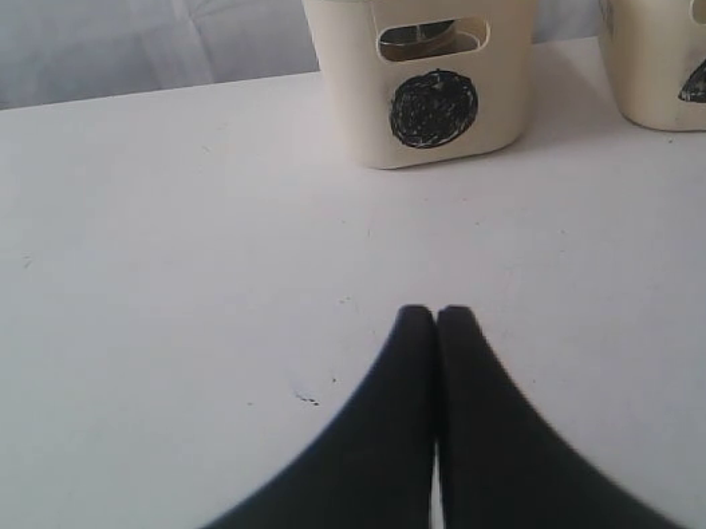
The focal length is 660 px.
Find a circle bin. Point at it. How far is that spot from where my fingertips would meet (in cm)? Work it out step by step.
Where the fingertips would meet: pixel (435, 353), depth ≈ 12.0 cm
Circle bin: pixel (442, 97), depth ≈ 48.6 cm
Ahead = object depth − fingertip depth = 48.6 − 12.0 = 36.6 cm
Right of the fingertips ≈ 1.0 cm
Down from the fingertips ≈ -9.2 cm
Distance = √(ahead² + right² + down²) = √(36.6² + 1.0² + (-9.2)²) = 37.8 cm
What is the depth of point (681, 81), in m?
0.496
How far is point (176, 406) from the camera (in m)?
0.341
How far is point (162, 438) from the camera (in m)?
0.325
